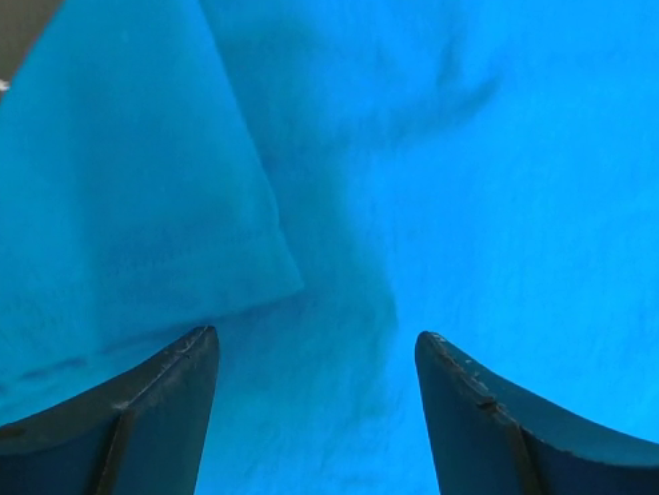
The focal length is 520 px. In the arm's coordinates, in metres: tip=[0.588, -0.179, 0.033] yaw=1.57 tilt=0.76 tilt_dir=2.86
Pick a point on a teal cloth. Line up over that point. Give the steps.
Teal cloth: pixel (103, 220)
Going straight down, the gripper lands at: (305, 328)
Error right in the picture ≈ -0.057 m
Error up in the picture ≈ 0.034 m
Picture right, in the arm's axes = (cos(yaw), sin(yaw)) = (cos(1.57), sin(1.57)) = (0.001, 1.000)
Picture up, in the arm's axes = (-sin(yaw), cos(yaw)) = (-1.000, 0.001)
Move = error right × picture right + error up × picture up = -0.057 × (0.001, 1.000) + 0.034 × (-1.000, 0.001) = (-0.034, -0.057) m
Target = tip + move = (0.588, -0.179) + (-0.034, -0.057) = (0.554, -0.236) m
Distance to move = √((-0.034)² + (-0.057)²) = 0.066 m
Lined up to begin with (within 0.02 m)? 0.066 ≥ 0.02, so no
